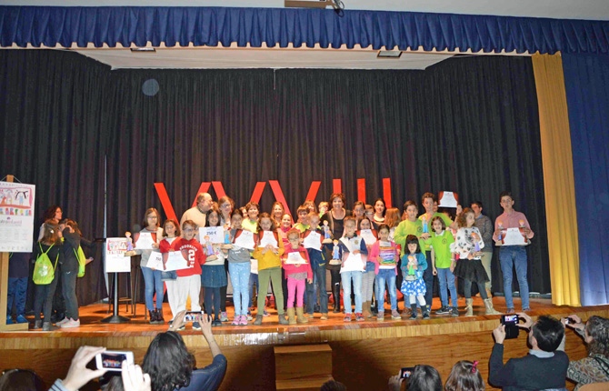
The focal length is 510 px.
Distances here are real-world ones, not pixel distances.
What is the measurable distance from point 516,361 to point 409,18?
492cm

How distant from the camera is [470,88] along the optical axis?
9352mm

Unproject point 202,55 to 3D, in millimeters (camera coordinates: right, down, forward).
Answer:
(-1855, -2531, 9258)

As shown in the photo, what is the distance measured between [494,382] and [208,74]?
8.23 m

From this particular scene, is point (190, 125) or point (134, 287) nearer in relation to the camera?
point (134, 287)

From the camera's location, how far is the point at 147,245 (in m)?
6.55

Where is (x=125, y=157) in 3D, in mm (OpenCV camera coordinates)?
(-3413, -721, 9750)

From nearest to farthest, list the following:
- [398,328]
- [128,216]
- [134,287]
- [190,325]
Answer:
1. [398,328]
2. [190,325]
3. [134,287]
4. [128,216]

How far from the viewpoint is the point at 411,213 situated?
22.7ft

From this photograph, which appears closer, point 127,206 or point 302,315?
point 302,315

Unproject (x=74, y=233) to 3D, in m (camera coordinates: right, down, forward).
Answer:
(-3.04, 0.50, 6.73)

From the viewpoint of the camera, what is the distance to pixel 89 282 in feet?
29.2

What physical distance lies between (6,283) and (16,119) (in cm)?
300

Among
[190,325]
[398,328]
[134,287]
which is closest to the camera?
[398,328]

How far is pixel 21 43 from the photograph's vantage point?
633cm

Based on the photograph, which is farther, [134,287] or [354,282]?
[134,287]

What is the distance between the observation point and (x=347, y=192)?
995cm

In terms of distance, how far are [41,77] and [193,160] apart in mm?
2904

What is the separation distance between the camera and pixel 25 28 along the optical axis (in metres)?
6.32

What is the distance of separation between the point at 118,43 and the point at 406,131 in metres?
5.81

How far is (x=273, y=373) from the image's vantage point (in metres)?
4.50

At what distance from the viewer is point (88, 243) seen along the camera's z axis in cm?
723

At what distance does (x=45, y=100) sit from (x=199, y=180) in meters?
2.93
